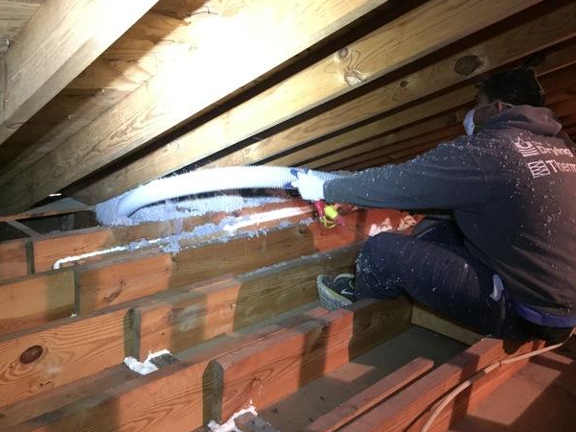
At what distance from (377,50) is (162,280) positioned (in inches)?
52.1

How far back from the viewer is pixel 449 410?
4.24 ft

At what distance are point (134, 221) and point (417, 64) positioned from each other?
1687 mm

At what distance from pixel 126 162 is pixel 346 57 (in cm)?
153

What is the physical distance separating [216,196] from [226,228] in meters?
0.48

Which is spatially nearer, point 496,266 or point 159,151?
point 496,266

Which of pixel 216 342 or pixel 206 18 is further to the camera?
pixel 216 342

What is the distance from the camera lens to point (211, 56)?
1452mm

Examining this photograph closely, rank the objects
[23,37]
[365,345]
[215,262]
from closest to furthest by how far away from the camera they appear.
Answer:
[23,37] < [365,345] < [215,262]

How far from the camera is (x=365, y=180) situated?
5.25 ft

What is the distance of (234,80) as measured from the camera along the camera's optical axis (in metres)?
1.44

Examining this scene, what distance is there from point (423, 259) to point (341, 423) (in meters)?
0.71

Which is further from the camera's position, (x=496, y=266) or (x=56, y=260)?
(x=56, y=260)

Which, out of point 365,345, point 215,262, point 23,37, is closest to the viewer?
point 23,37

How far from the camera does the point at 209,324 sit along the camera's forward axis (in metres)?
1.76

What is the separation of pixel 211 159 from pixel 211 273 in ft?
2.52

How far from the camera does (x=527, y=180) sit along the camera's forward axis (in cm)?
130

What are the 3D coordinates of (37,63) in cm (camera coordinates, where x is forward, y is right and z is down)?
(130, -76, -46)

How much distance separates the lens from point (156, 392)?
47.0 inches

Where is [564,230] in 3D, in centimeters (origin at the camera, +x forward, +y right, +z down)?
(131, 86, 5)

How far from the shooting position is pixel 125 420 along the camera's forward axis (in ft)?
3.81

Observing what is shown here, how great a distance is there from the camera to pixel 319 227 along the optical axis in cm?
260

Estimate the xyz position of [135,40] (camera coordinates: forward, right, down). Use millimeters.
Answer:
(1392, -500, -575)
